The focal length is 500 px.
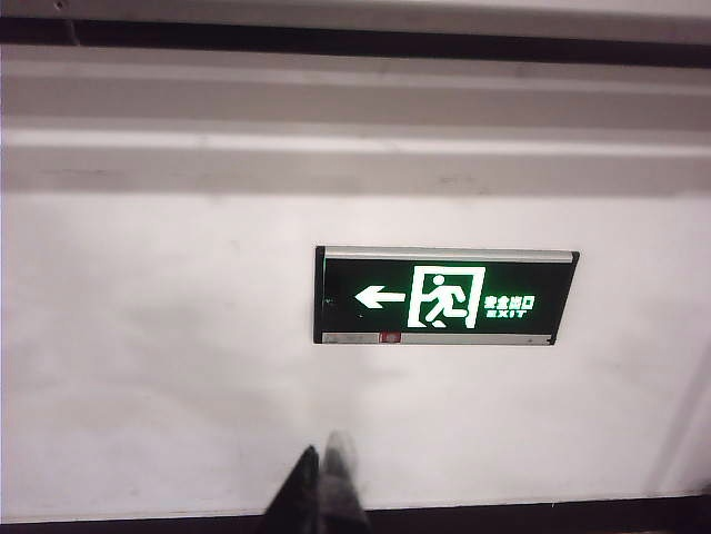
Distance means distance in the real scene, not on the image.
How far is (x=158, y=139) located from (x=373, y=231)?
0.28 meters

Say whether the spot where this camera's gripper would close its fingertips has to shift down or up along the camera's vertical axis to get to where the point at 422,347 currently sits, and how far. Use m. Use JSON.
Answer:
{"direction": "down", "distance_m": 0.083}

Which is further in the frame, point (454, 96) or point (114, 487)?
point (114, 487)

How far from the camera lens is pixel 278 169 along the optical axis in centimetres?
61.0

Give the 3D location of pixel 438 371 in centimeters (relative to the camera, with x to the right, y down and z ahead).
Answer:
(11.5, 15.9, 75.9)

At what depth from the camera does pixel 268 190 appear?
62.1 centimetres

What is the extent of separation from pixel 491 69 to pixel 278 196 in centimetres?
29.1

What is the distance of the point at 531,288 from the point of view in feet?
2.31

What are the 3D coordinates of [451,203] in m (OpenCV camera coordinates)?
(0.115, -0.080, 0.647)

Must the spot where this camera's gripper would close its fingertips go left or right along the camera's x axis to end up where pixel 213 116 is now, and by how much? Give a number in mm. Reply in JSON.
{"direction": "left", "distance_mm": 160}

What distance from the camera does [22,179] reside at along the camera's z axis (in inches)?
23.34

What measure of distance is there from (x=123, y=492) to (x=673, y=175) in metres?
0.95

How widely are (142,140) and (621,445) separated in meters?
0.87

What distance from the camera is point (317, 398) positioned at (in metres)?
0.77

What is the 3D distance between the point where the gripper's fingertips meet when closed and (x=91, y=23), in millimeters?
262

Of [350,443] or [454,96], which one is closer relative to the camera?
[454,96]

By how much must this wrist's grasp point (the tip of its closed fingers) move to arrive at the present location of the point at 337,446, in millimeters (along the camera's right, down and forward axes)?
(-31, 254, 720)

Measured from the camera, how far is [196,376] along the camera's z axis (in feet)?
2.41

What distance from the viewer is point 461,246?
2.216 ft

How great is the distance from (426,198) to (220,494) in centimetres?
60.4

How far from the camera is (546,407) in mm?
809

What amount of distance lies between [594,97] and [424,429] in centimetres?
53.7

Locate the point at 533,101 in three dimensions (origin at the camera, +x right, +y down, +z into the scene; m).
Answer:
(0.203, -0.193, 0.600)

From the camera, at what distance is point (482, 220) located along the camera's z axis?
2.169ft
